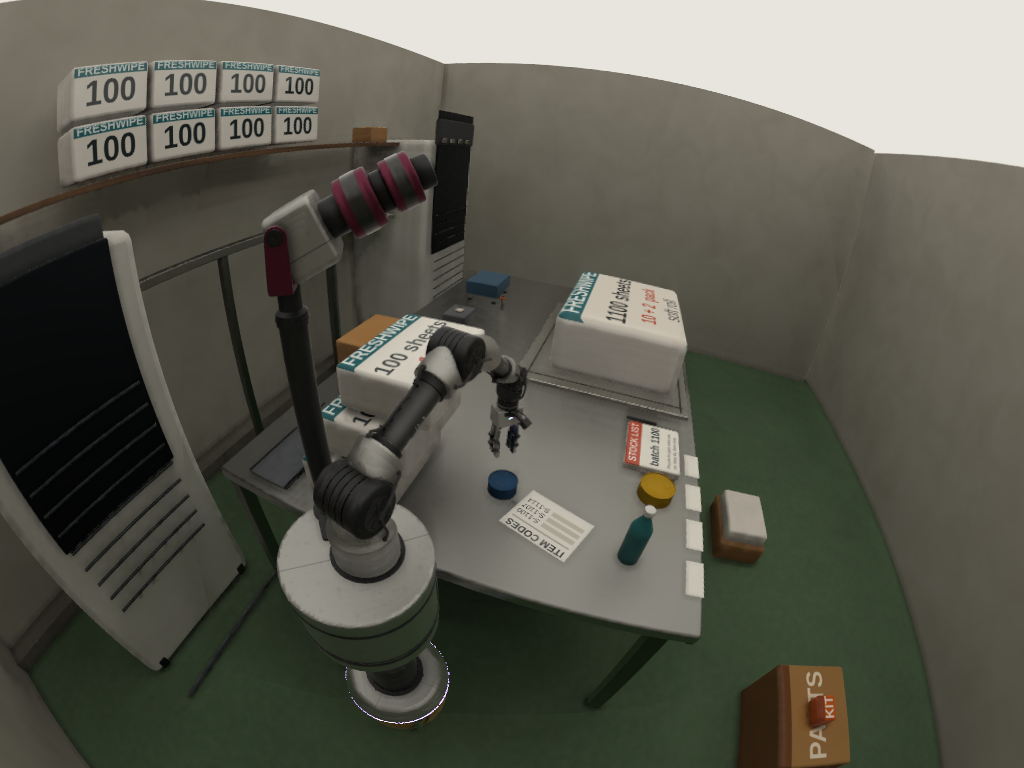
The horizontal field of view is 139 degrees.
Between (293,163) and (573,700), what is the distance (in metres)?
3.515

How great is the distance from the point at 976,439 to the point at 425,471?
3.194m

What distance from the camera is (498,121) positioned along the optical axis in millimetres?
3903

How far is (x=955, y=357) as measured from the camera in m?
1.765

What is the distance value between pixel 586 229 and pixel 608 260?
16.16 inches

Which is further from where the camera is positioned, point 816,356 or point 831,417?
point 816,356

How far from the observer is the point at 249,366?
2550 millimetres

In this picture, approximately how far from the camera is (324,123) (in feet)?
8.215

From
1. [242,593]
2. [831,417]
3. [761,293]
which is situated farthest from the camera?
[761,293]

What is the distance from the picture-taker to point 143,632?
3.463 ft

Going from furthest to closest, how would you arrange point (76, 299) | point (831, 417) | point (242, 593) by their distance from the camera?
point (831, 417), point (242, 593), point (76, 299)

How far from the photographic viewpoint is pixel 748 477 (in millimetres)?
2752

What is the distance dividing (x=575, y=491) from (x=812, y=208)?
410.9 centimetres

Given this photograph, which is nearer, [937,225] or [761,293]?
[937,225]

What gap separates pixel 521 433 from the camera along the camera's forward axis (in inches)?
63.93

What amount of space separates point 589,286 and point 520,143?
2.657 m

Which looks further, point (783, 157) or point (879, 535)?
point (783, 157)

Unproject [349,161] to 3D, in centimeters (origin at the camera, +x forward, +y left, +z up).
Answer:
(294.4, 132.9, 182.0)

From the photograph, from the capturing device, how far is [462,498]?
4.287 feet

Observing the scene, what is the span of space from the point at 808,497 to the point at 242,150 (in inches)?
179.67

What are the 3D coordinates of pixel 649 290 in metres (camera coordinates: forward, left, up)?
(2.350, -0.808, 0.550)

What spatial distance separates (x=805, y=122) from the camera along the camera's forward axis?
2.919 m

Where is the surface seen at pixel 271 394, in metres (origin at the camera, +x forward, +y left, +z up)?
(2.837, 1.820, -0.079)
